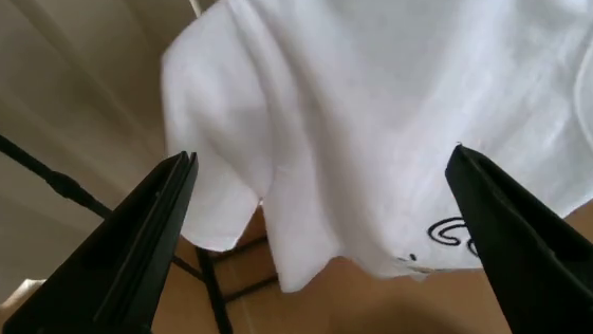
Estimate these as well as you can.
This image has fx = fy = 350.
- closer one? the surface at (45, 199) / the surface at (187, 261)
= surface at (45, 199)
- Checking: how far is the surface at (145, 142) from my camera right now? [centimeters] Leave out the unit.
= 95.7
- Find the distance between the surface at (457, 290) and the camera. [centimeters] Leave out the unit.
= 118.8
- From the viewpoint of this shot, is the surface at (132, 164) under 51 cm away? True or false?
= false
